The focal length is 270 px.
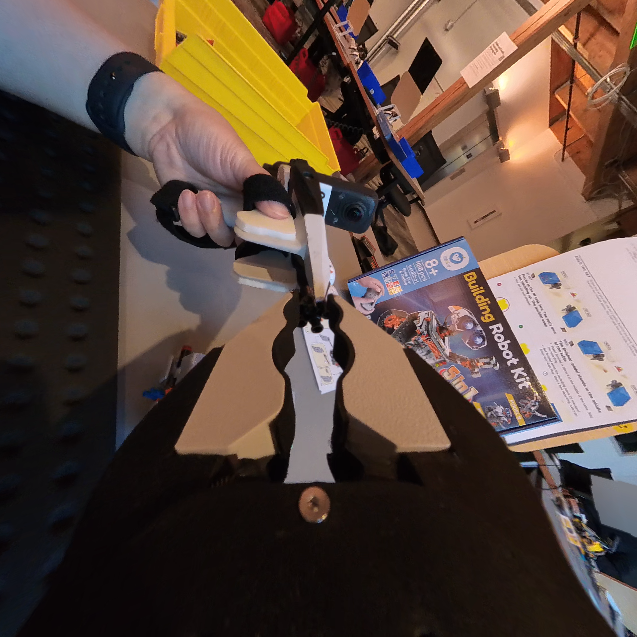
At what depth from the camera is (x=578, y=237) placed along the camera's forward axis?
15.662 feet

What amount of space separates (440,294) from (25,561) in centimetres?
51.4

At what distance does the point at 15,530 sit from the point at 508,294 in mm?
647

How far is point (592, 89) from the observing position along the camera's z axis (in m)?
3.341

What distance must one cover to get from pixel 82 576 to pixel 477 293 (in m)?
0.514

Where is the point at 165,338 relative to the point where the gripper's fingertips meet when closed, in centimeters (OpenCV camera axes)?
(-13.9, 3.2, 9.2)

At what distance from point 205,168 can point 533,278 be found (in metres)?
0.566

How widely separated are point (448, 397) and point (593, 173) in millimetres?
6681

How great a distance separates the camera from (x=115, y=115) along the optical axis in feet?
0.620

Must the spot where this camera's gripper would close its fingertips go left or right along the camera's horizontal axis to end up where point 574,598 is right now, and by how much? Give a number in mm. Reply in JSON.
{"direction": "right", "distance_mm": 42}

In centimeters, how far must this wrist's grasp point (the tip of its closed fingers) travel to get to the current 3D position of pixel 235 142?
13.3

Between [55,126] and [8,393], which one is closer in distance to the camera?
[8,393]

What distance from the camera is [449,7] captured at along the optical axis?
181.47 inches

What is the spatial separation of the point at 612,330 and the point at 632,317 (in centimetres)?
3.6

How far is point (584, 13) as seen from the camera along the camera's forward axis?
11.732ft

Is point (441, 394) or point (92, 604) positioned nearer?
point (92, 604)

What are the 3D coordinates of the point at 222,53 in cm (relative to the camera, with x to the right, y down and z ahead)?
(-16.8, -46.5, 46.9)

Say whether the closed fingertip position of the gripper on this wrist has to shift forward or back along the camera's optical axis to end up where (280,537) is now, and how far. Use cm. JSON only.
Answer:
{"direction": "back", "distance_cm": 10.7}

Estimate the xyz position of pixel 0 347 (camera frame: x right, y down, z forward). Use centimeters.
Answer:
(-18.2, 1.7, 15.3)

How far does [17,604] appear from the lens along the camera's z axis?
0.410 feet

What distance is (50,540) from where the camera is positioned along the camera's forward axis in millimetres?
140

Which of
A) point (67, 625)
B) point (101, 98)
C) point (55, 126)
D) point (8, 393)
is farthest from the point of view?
point (55, 126)

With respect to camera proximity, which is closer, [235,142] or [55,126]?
[235,142]

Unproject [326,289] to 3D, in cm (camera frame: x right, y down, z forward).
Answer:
(0.5, -1.8, 16.5)

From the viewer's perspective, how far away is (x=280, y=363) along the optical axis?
0.096 m

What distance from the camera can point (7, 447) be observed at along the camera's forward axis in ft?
0.462

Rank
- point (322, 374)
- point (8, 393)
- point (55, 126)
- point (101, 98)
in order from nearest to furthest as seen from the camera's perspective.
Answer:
point (8, 393), point (101, 98), point (55, 126), point (322, 374)
